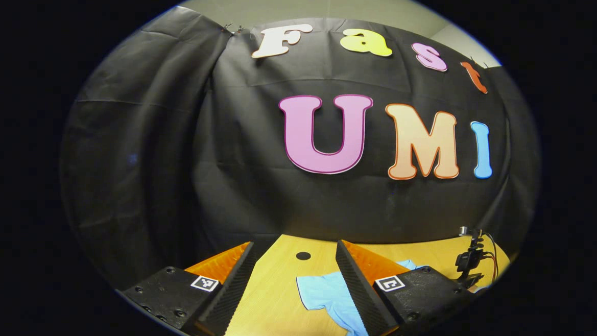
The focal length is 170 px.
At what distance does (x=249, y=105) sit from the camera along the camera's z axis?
0.59 m

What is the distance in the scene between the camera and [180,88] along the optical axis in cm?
49.0

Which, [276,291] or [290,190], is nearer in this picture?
[276,291]

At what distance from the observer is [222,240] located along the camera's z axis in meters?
0.61

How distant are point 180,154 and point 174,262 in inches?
23.02

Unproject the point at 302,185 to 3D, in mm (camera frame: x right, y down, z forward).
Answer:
(12, 66, 552)

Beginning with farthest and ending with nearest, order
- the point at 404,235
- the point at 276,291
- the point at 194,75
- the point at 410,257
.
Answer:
the point at 194,75
the point at 404,235
the point at 410,257
the point at 276,291

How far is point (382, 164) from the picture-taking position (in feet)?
1.56

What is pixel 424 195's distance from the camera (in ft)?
1.45

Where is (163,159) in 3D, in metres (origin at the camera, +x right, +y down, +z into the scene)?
(-0.537, -0.045, 0.484)

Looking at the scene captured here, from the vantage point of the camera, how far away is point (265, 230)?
60.2cm

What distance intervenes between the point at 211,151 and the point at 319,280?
0.67 metres

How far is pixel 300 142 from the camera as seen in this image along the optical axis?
544 millimetres

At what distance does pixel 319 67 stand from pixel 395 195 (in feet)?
1.99

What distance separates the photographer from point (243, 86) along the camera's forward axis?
1.965 ft

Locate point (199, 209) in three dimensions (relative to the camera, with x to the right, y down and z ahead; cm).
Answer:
(-45.2, 20.8, 62.4)

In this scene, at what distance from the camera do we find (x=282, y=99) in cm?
55.4

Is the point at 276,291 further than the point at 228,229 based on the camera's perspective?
No

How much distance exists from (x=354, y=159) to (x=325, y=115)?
0.19m

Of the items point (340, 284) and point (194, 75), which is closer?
point (340, 284)

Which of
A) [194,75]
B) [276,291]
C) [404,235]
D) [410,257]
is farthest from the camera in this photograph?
[194,75]

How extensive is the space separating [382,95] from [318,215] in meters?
0.54

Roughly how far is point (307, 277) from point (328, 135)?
19.62 inches
